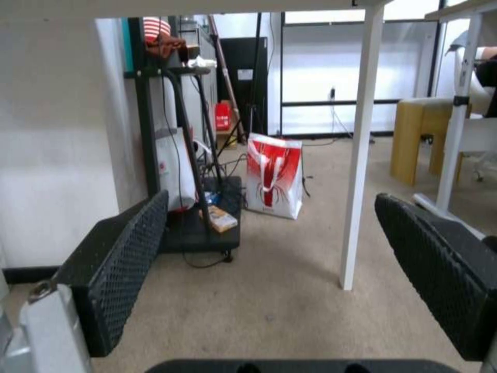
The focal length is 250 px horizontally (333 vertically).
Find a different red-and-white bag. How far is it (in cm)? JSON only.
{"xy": [273, 158], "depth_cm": 130.8}
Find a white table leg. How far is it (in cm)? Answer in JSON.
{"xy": [373, 22], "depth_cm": 67.0}
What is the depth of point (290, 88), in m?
2.931
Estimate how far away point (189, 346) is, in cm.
73.3
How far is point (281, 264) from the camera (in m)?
1.039
